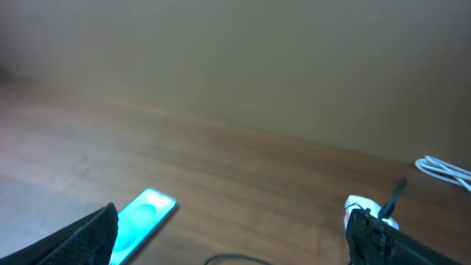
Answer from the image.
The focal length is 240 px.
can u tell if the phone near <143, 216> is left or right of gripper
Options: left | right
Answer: left
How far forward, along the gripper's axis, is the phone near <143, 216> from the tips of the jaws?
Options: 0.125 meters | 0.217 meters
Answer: 0.217 meters
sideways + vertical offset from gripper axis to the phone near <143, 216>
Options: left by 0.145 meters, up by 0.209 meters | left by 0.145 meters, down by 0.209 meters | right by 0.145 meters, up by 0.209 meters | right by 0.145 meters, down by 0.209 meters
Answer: left by 0.145 meters, down by 0.209 meters
